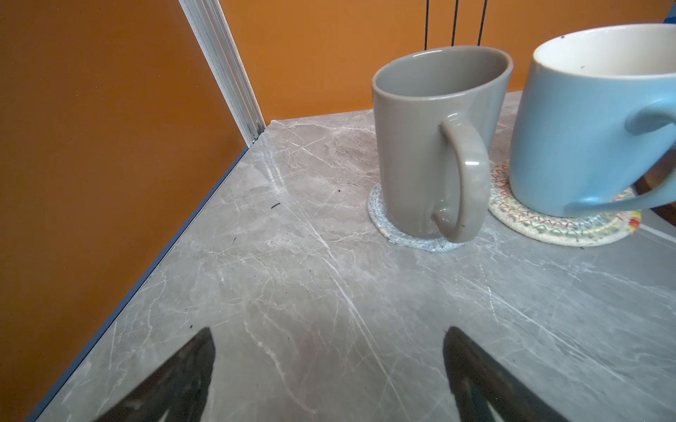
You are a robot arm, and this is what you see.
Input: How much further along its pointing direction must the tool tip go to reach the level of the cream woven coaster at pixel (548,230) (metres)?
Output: Estimated 0.091 m.
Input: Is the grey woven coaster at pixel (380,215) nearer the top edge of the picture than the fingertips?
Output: Yes.
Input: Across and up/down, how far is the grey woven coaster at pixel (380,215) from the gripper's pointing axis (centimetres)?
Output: Move the gripper 5.3 cm to the right and 2.6 cm down.
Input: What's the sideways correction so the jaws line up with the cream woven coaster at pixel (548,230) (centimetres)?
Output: 17.0 cm to the right, roughly.
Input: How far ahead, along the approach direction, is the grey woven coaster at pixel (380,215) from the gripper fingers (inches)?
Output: It's 5.7 in.
